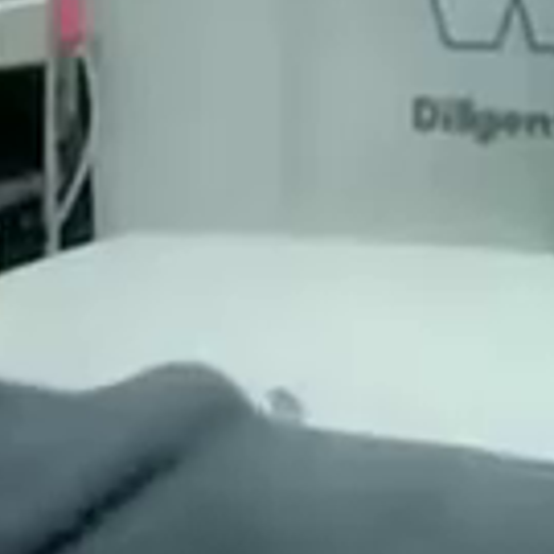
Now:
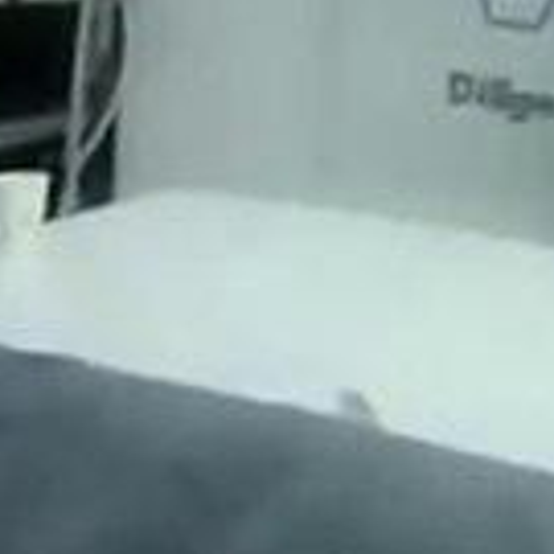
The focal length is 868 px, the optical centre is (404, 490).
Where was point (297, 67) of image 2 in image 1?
[263, 108]
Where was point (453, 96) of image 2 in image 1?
[419, 122]
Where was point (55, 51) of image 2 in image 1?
[29, 116]
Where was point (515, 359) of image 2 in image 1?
[450, 354]
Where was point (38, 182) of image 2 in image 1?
out of view
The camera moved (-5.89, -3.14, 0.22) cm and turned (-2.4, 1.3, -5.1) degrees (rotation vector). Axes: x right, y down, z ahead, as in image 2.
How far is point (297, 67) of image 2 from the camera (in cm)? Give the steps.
Match in image 1: (263, 108)
Lens distortion: too large to triangulate
Estimated depth ≈ 266.7 cm
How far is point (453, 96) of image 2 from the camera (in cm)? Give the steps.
Match in image 1: (419, 122)
Lens distortion: too large to triangulate
Estimated depth ≈ 265.0 cm
